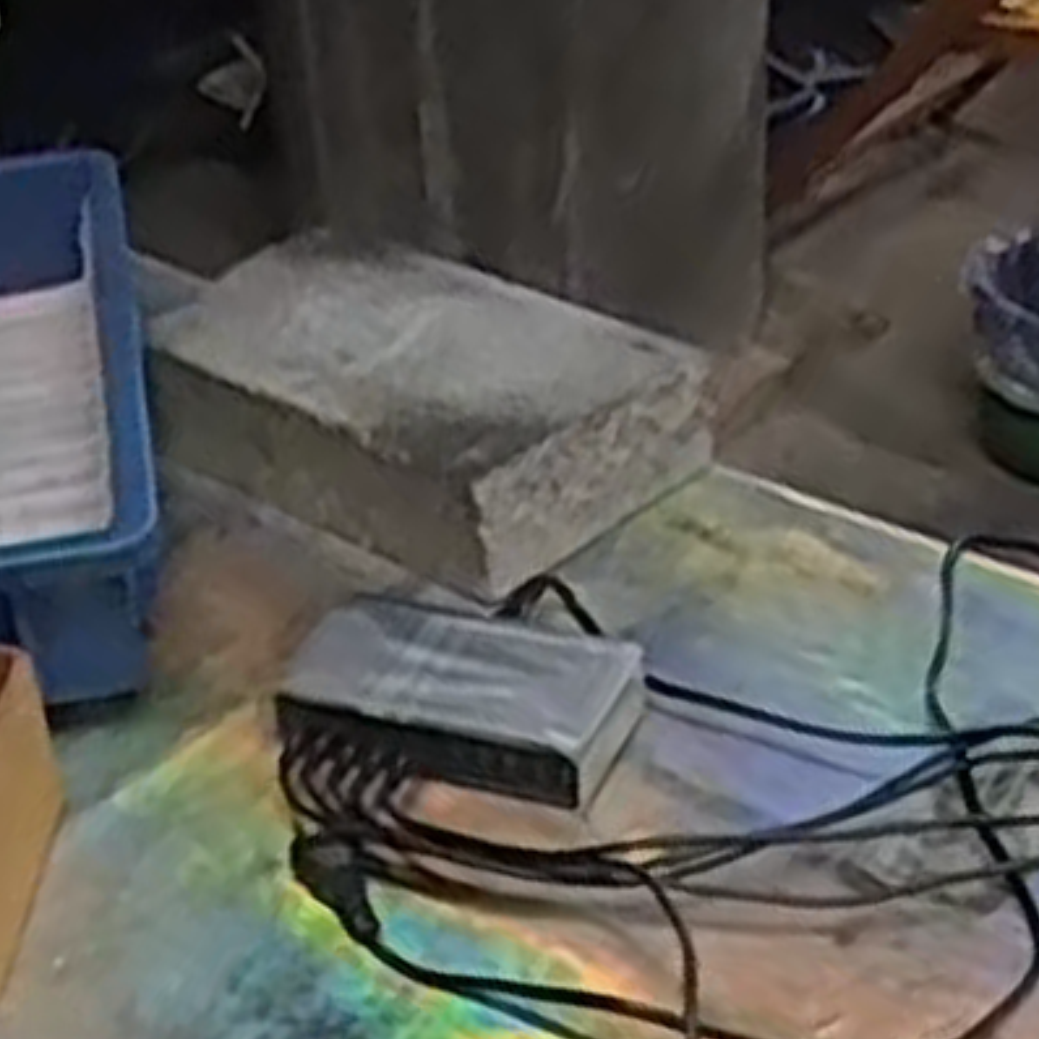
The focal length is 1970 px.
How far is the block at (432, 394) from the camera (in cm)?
91.5
